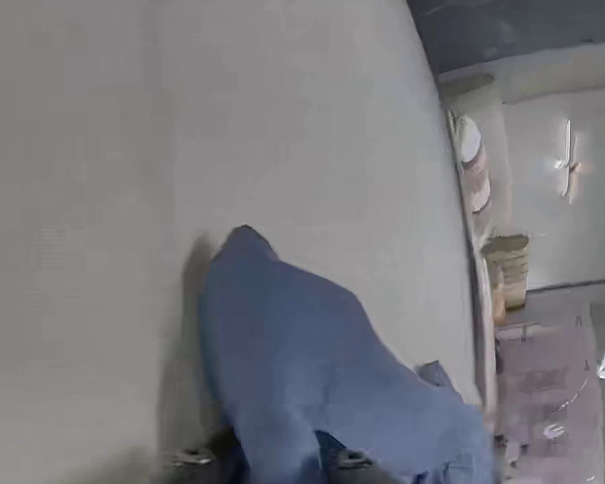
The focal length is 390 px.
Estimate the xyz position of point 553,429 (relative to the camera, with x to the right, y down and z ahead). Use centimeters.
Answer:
(430.5, 306.4, 521.8)

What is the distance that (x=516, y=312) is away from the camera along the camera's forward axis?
19.459 ft

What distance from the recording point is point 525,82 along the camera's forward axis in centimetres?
278.5

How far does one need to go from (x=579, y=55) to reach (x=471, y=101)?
106.6 cm

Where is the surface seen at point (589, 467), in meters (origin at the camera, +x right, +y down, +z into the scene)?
(4.611, 3.436, 4.376)

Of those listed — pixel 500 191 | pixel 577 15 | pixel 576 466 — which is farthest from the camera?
pixel 576 466

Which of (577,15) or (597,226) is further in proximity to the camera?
(597,226)

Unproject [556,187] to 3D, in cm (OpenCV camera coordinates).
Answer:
(271.8, -62.3, 361.8)

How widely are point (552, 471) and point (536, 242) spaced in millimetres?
3950

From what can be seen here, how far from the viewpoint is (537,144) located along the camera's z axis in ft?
10.68

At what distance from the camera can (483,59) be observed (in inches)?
107.18

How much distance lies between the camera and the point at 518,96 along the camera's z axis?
2913mm

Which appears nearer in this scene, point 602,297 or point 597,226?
point 597,226

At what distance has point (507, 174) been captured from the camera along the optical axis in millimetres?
3438

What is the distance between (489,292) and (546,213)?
127.4 cm

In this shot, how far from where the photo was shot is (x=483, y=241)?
3.74 meters

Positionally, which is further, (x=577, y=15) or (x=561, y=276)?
(x=561, y=276)

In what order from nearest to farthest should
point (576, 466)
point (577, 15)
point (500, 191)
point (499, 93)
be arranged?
point (577, 15)
point (499, 93)
point (500, 191)
point (576, 466)

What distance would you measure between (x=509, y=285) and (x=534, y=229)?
3.882 ft

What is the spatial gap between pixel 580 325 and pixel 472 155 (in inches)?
196.35

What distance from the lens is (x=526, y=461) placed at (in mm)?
5265

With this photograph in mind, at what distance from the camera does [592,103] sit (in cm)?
274.0

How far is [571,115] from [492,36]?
1.11 metres
